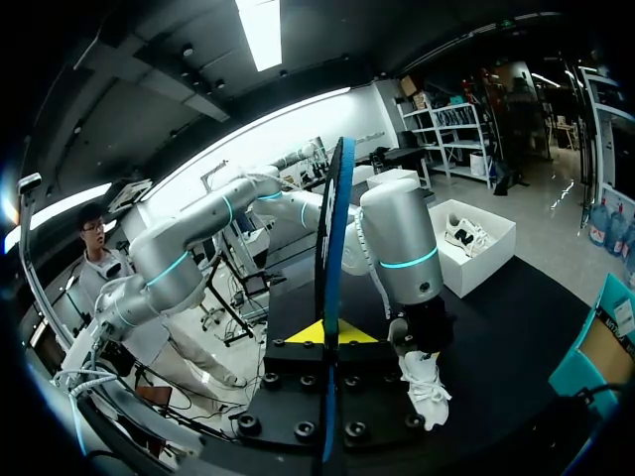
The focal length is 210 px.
the spot at [285, 111] camera depth (metres) ... 3.82
the spot at [488, 310] depth (metres) ... 0.46
depth reading for the spot at [302, 132] (metres) ... 4.05
